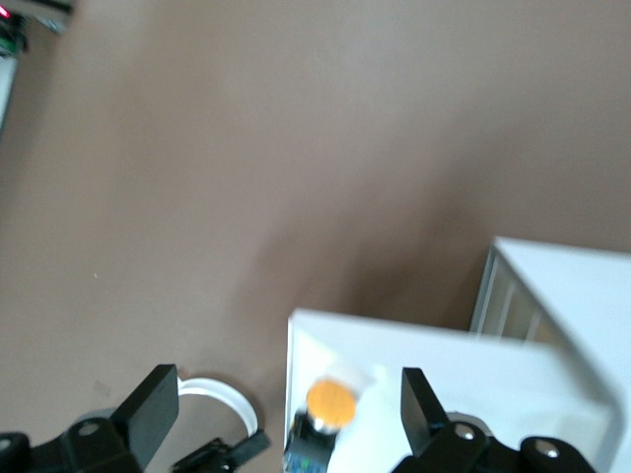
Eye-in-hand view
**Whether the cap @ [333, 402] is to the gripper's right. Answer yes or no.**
Yes.

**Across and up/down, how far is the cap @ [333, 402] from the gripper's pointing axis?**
Right: 0.024 metres, down: 0.080 metres.

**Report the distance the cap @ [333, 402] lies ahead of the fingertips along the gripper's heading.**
Approx. 0.117 metres.

